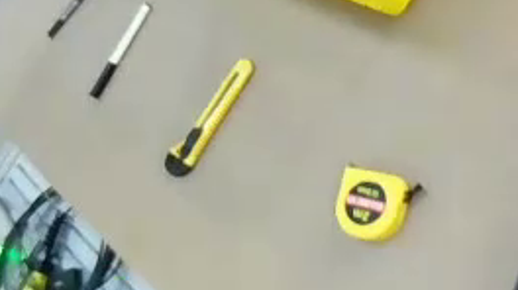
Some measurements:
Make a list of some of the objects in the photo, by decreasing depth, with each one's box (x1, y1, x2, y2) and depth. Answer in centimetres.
yellow utility knife: [165, 59, 255, 176]; 73.4 cm
yellow tape measure: [336, 165, 424, 241]; 59.0 cm

